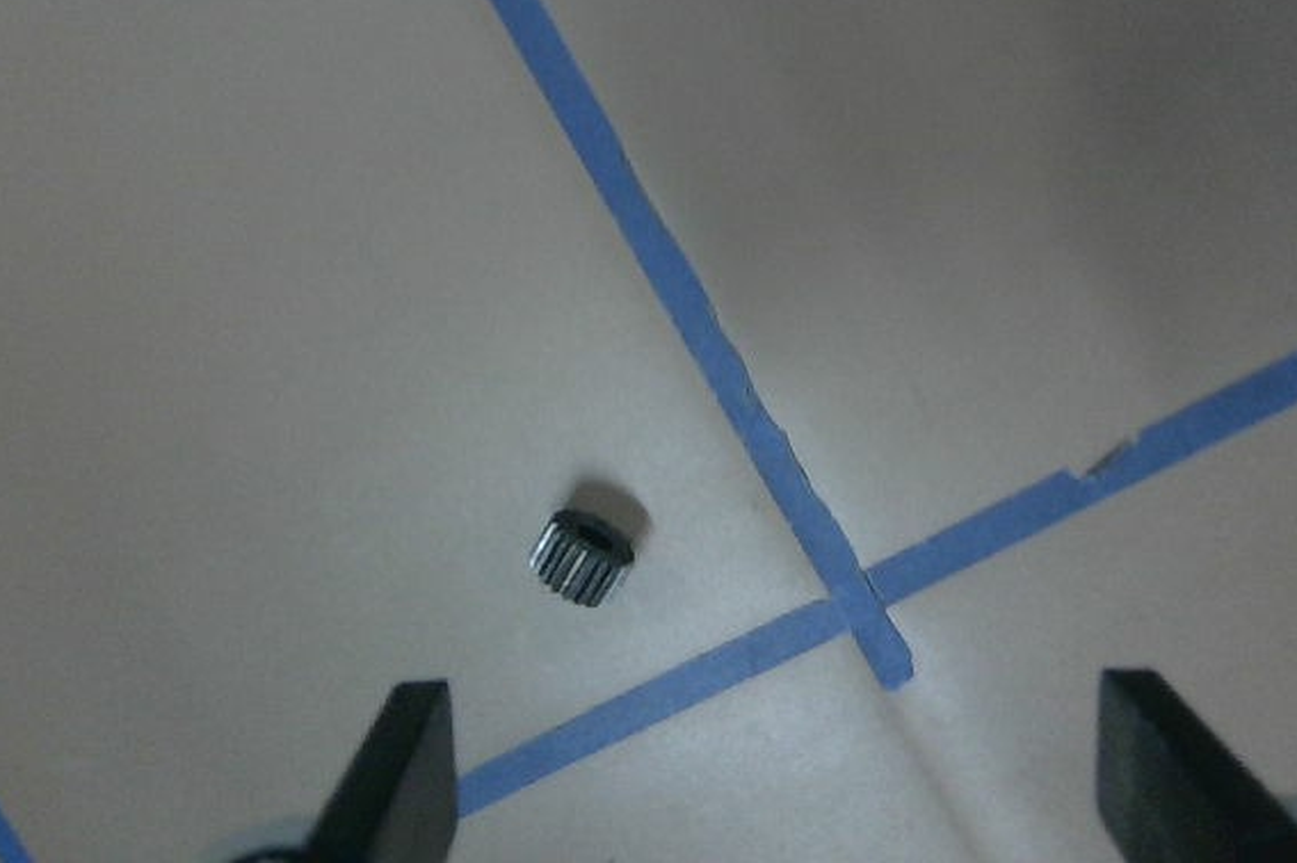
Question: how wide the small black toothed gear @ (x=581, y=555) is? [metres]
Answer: 0.021 metres

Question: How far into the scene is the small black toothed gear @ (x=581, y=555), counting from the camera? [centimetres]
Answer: 24.7 centimetres

